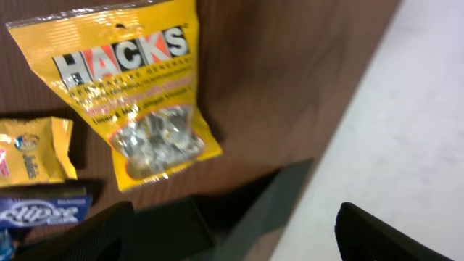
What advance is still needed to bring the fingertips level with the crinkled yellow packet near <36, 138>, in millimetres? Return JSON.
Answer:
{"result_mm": 81}
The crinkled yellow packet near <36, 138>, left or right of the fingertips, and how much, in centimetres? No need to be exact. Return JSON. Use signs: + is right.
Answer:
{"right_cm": -15}
